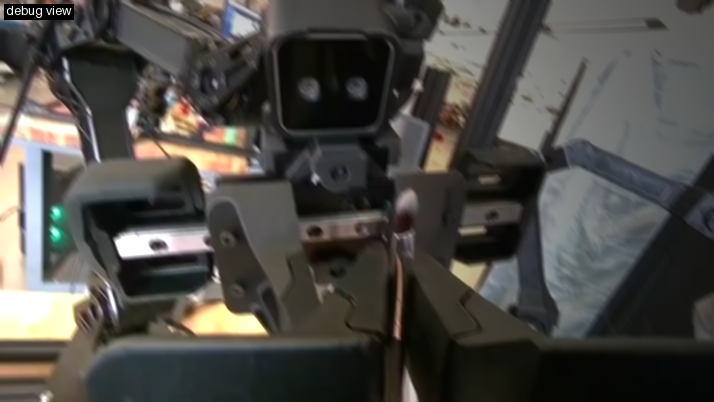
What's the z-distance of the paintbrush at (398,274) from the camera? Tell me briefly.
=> I'd say 0.090 m.
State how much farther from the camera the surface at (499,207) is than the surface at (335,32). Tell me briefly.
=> I'd say 0.041 m.
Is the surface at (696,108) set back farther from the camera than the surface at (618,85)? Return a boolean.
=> false
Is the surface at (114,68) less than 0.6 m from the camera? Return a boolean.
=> true
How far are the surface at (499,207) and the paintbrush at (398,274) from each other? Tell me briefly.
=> The distance is about 0.098 m.
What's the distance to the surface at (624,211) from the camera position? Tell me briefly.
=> It's 1.702 m away.
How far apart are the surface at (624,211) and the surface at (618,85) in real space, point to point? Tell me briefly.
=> Straight line: 0.638 m.
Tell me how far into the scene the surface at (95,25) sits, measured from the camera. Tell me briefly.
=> I'd estimate 0.325 m.
